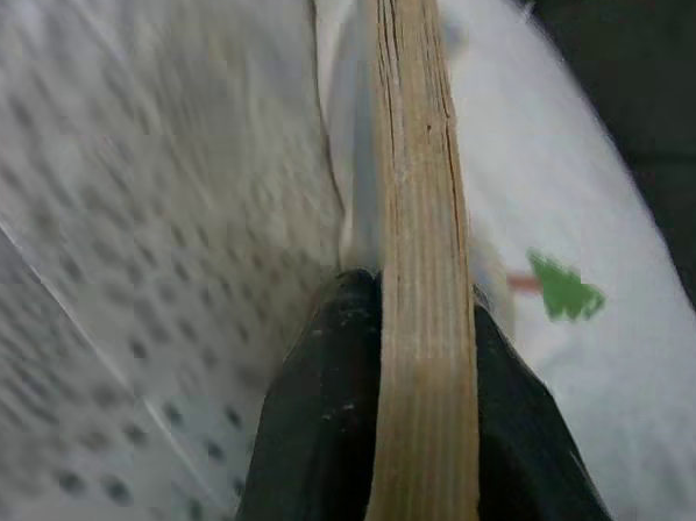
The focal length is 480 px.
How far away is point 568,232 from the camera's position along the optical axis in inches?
9.36

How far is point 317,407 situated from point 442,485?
18 mm

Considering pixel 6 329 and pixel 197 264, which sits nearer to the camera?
pixel 6 329

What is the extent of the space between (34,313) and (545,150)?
0.819 ft

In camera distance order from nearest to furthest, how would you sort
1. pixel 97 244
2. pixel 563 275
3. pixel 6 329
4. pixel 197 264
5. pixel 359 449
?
pixel 359 449
pixel 6 329
pixel 97 244
pixel 197 264
pixel 563 275

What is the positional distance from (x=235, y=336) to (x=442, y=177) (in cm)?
13.5

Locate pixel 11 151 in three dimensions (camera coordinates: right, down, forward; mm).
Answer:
(-104, -34, 149)

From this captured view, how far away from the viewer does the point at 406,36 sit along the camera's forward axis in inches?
3.15

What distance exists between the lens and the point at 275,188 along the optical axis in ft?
0.83

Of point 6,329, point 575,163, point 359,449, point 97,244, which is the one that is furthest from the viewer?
point 575,163

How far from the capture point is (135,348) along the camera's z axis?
15.0cm

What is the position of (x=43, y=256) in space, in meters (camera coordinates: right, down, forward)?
(-0.091, -0.001, 0.142)

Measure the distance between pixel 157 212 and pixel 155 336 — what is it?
0.05 m

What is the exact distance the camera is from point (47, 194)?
151mm

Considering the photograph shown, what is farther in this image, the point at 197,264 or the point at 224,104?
the point at 224,104

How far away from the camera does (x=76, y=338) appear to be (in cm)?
13.9

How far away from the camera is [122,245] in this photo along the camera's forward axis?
0.535 feet

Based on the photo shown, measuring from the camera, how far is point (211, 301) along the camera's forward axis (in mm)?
183

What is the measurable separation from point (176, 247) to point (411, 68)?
0.13m

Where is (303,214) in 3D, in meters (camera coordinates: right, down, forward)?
(-0.025, -0.025, 0.264)

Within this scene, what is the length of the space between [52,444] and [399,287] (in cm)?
11.1

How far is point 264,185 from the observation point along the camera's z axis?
0.813 ft
